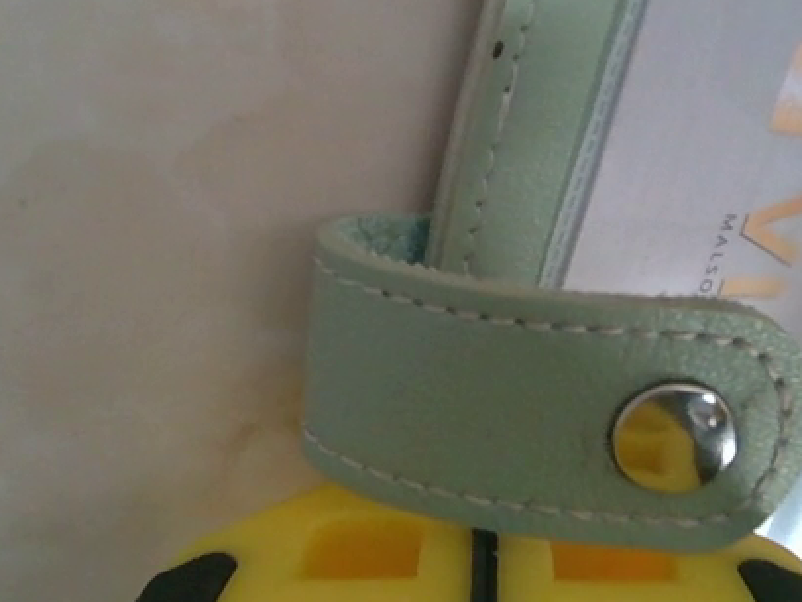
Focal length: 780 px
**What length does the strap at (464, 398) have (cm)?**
around 4.3 cm

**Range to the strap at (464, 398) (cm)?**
around 6.3 cm

